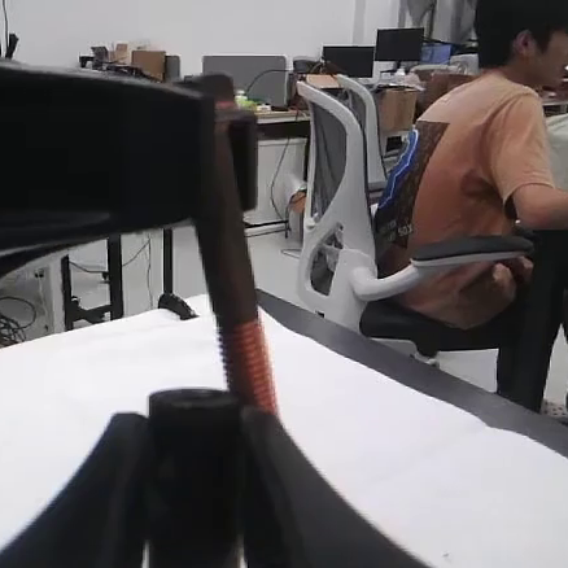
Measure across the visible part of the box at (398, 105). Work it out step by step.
True size ≈ 21.3 cm
Opposite edges: (398, 88), (398, 131)
Size in the image = 131 - 88 = 43 px
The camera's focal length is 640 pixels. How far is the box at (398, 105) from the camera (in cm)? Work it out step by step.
Distance from the camera = focal length * true size / size in the image = 640 * 21.3 / 43 = 317.0 cm
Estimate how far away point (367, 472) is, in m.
0.514
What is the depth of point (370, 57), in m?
5.596
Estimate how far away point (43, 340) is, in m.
0.746
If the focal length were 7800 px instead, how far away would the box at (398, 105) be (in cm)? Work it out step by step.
Distance from the camera = focal length * true size / size in the image = 7800 * 21.3 / 43 = 3863.7 cm
